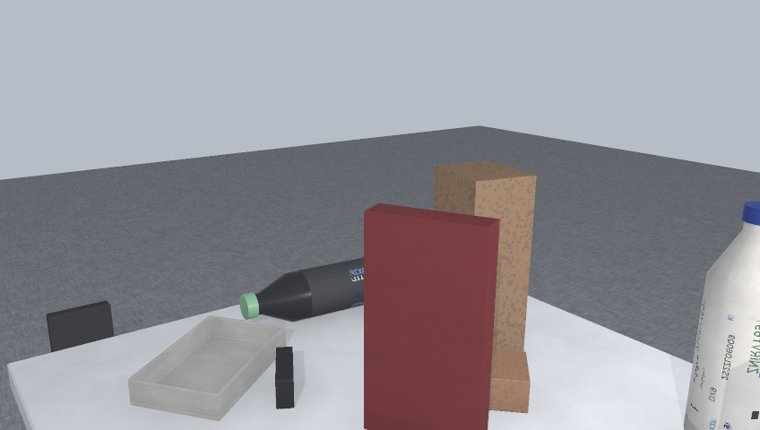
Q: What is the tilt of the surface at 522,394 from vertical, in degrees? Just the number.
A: 0
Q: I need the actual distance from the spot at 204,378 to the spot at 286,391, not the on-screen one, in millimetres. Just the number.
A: 106
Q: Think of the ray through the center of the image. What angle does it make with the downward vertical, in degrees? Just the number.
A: 74
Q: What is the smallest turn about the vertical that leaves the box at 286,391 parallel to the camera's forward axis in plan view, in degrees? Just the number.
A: 8
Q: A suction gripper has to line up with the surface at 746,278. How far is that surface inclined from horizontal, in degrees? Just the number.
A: 63
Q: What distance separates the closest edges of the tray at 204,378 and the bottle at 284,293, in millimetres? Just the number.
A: 17
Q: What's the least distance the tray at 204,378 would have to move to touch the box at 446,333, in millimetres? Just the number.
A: 131
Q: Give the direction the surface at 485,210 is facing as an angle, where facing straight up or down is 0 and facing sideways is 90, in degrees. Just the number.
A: 90
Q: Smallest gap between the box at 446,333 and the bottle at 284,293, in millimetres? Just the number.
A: 201
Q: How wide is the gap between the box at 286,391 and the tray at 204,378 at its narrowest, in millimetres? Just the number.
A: 14
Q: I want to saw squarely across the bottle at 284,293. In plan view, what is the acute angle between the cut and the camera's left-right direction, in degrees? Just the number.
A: 58
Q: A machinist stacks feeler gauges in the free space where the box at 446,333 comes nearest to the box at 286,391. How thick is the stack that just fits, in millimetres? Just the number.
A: 75
